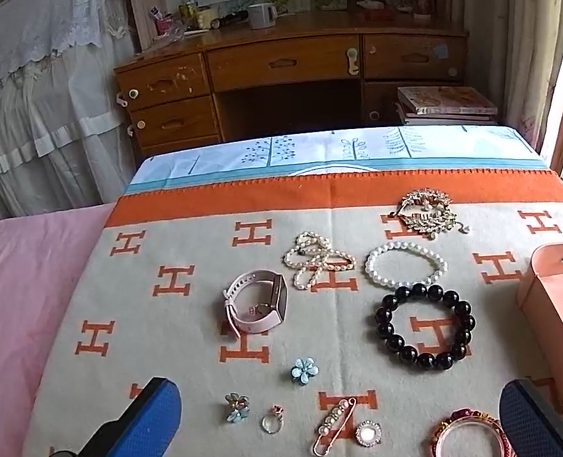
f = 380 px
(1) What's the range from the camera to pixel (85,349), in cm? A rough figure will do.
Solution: Close to 35 cm.
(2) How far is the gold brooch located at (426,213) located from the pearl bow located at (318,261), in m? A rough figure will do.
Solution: Around 0.15 m, point to point.
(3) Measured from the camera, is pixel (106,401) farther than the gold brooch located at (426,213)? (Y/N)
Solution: N
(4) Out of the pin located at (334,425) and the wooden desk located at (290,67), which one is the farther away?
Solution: The more distant is the wooden desk.
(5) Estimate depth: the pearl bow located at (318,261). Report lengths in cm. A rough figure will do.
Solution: It's about 39 cm away.
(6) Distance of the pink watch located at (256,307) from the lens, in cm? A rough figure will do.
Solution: Maybe 35 cm.
